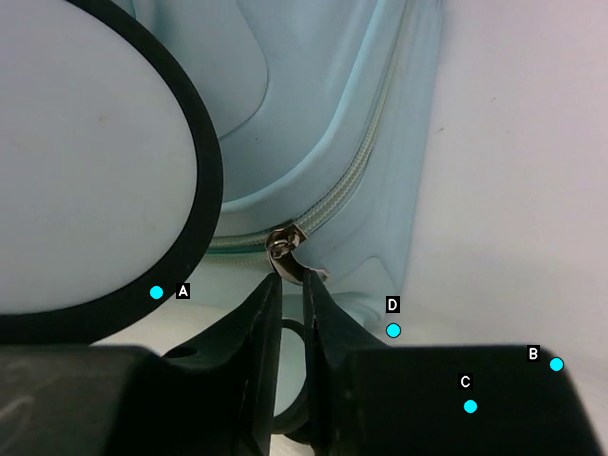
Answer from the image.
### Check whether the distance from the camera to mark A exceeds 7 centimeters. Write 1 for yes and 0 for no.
1

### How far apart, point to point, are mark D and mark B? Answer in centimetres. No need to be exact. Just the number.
20

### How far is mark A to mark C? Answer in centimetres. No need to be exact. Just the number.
8

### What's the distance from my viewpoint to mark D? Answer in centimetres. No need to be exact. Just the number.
22

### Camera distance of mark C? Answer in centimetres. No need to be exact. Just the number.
3

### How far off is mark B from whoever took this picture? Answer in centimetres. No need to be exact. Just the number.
3

